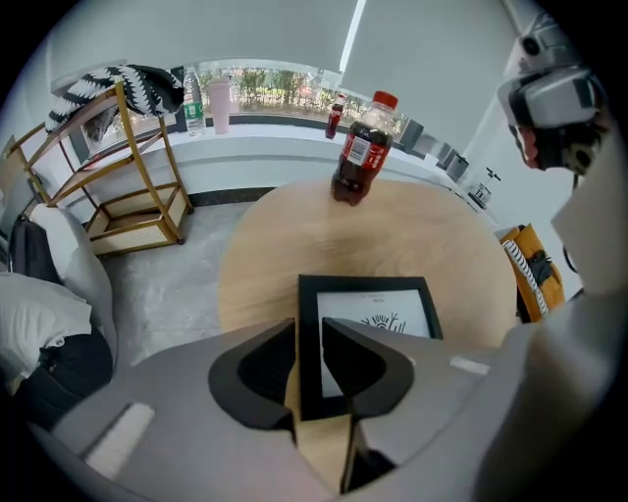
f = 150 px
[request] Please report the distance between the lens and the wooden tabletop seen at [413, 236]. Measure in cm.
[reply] 22.2 cm.
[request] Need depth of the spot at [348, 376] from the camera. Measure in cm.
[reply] 7.2 cm.
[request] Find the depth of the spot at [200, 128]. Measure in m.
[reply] 0.517 m.
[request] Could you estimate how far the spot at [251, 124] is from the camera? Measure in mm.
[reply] 678 mm.
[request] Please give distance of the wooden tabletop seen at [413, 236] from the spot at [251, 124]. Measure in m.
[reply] 0.994 m.
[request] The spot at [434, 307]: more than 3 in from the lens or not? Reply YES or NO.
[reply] YES.
